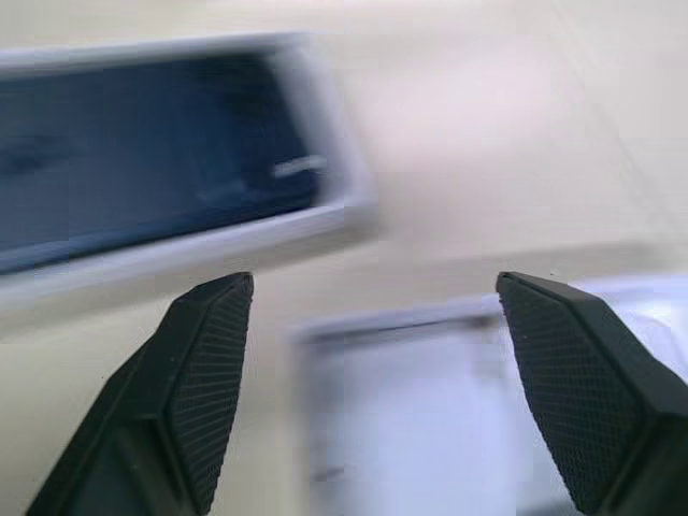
From the viewpoint of this photo, point 532,330 is three inches away.
From the viewpoint of this photo, point 534,403 is three inches away.
From the viewpoint of this photo, point 629,331 is three inches away.
From the viewpoint of this photo, point 681,423 is two inches away.
From the viewpoint of this photo, point 228,373 is three inches away.
From the viewpoint of this photo, point 199,317 is three inches away.
